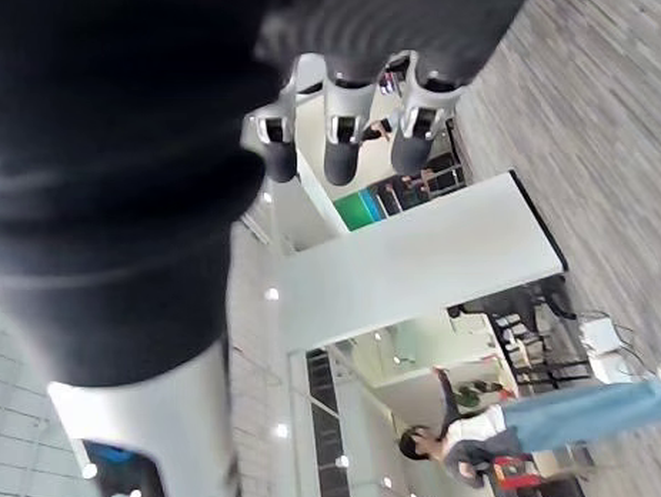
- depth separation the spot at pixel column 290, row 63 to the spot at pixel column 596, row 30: 155.6 cm
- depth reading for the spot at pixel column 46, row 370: 7.0 cm
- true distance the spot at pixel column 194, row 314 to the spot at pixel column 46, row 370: 2.5 cm
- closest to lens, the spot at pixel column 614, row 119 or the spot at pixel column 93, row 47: The spot at pixel column 93, row 47
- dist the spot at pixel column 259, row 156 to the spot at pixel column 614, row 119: 202.0 cm
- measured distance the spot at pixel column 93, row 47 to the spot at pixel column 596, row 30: 205.6 cm
